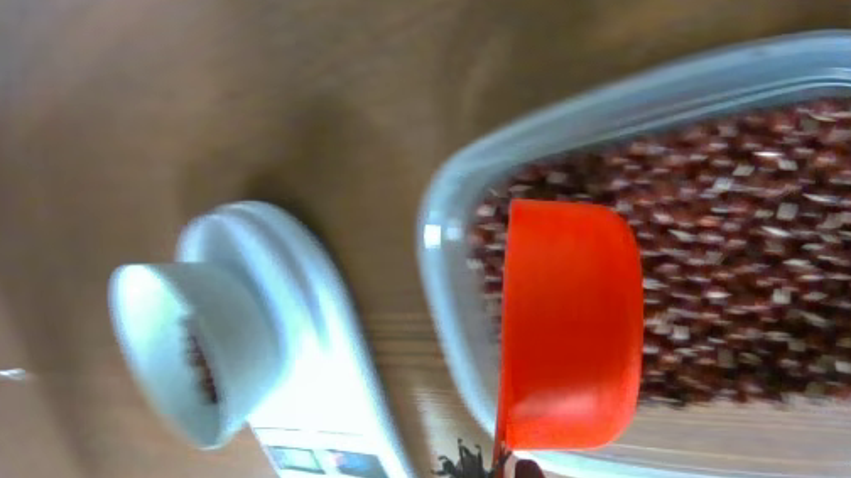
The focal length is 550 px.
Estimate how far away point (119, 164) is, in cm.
47.7
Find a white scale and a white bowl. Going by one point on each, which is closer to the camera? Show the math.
White scale: pixel (321, 426), depth ≈ 37.1 cm
White bowl: pixel (179, 299), depth ≈ 29.0 cm
Comparison: 29.0 < 37.1
Closer: white bowl
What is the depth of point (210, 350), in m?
0.290
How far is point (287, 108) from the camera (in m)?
0.327
